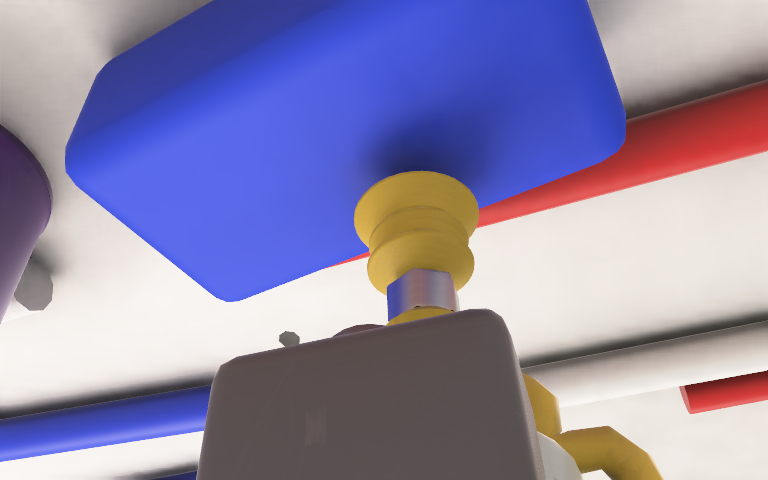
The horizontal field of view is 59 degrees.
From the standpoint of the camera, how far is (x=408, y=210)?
124mm

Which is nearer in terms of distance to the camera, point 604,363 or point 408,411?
point 408,411

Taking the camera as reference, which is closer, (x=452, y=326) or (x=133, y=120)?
(x=452, y=326)

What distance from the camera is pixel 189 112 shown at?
0.423 ft

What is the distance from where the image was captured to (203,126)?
0.130 meters

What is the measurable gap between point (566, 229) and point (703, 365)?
0.084m

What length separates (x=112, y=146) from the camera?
0.445 ft

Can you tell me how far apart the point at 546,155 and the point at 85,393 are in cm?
22.4

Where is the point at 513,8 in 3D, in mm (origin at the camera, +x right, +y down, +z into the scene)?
(22, -39, 113)

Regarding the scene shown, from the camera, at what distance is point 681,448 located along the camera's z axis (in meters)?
0.332

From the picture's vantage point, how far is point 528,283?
23.5cm

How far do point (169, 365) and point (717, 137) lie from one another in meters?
0.207

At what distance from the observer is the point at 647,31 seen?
16.5 centimetres

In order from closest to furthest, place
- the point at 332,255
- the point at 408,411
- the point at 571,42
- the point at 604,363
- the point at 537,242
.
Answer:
the point at 408,411
the point at 571,42
the point at 332,255
the point at 537,242
the point at 604,363

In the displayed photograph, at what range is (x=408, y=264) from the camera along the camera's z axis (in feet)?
0.397

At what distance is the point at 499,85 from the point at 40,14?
0.109 m

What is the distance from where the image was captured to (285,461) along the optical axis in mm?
61

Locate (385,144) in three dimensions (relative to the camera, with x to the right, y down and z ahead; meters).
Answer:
(0.000, -0.019, 0.135)

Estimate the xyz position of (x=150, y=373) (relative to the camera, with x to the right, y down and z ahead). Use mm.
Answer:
(-93, 53, 269)

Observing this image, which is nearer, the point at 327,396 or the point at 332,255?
the point at 327,396

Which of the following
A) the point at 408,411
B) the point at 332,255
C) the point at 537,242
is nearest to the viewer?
the point at 408,411

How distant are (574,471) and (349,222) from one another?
0.079 meters
